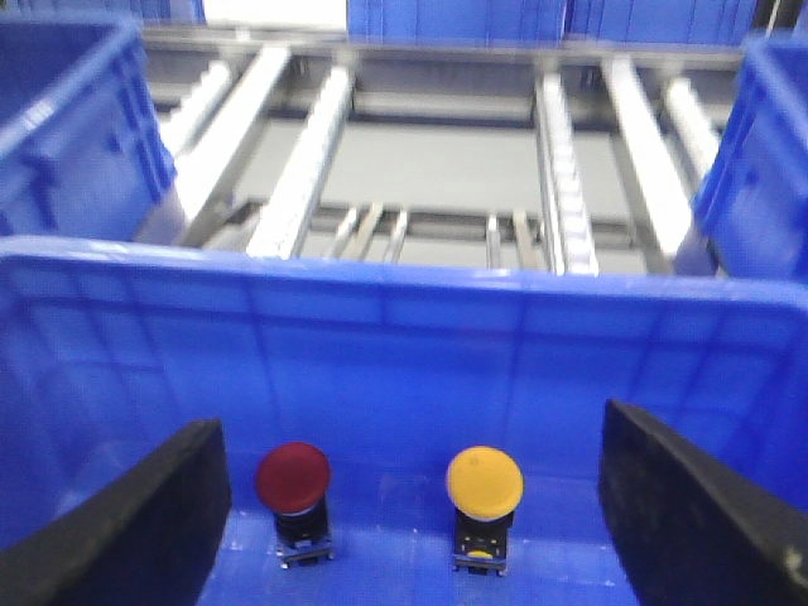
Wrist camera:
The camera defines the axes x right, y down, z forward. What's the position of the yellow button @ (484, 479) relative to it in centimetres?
(4.3, 9.6, 31.5)
